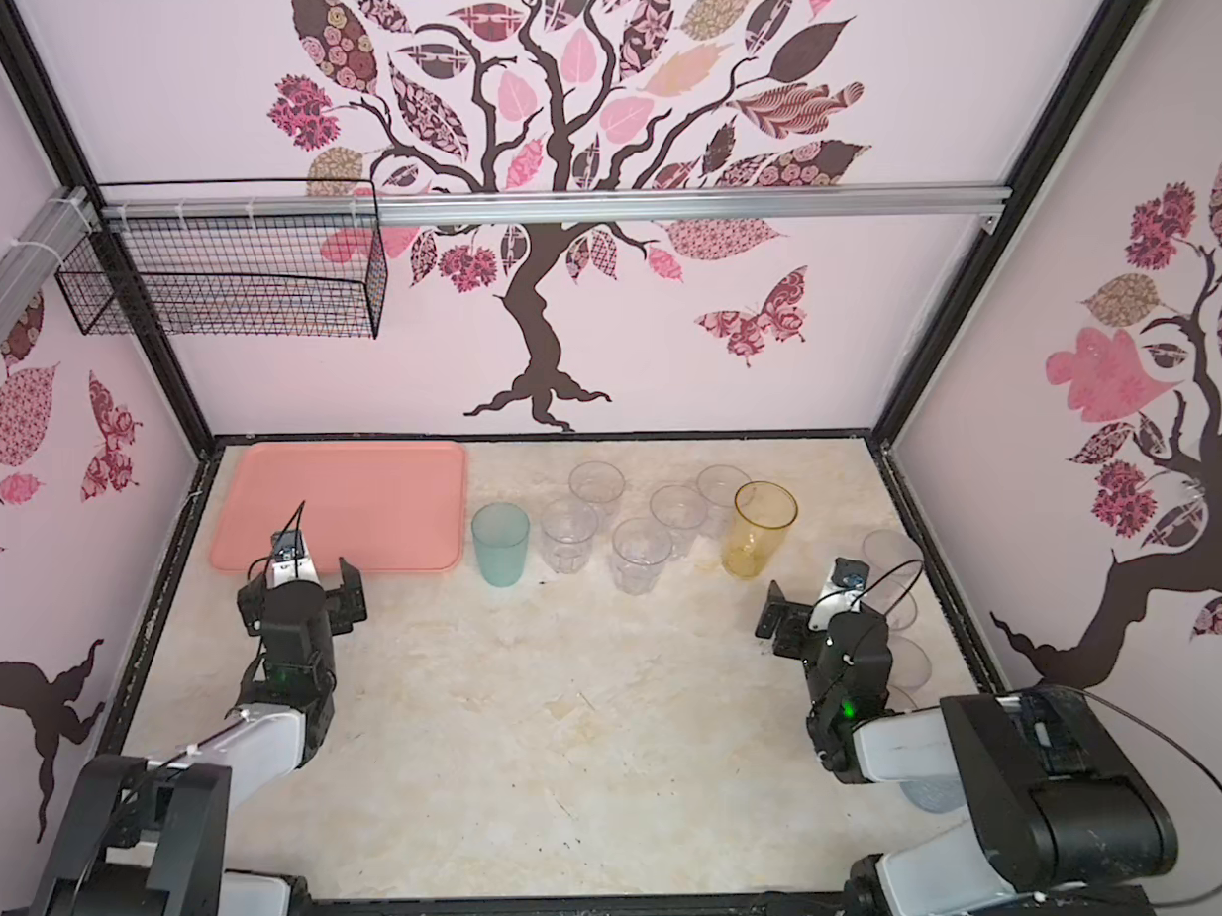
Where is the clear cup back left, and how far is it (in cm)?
(594, 484), 111.1 cm
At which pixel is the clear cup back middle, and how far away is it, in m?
(680, 509), 1.083 m
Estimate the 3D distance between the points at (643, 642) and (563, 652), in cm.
11.1
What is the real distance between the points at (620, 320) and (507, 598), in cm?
46.8
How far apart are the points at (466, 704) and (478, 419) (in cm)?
51.3
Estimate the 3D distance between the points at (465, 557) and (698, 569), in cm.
34.6
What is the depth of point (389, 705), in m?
0.932
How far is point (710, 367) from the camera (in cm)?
118.5
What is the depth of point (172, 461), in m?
1.177
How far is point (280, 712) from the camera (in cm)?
63.5
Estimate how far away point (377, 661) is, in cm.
97.8
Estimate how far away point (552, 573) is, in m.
1.062
